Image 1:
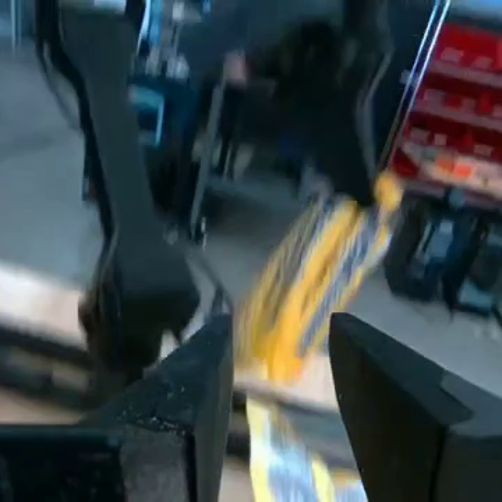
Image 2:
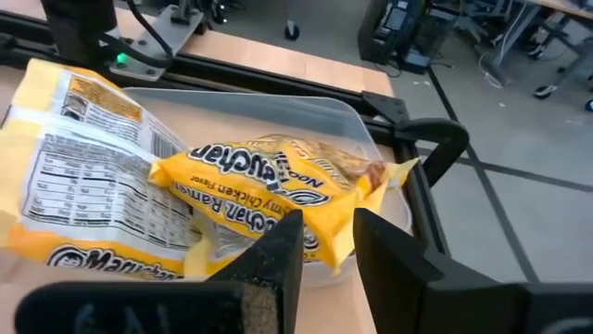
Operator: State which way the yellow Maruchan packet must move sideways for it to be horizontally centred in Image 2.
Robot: right
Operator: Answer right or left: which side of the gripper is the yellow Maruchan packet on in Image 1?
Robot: right
